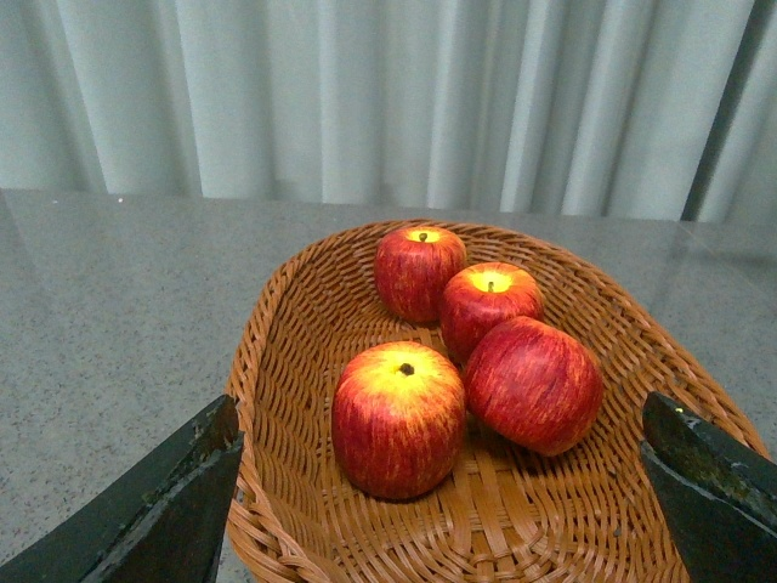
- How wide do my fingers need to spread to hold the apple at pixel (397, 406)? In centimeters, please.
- 6.3 cm
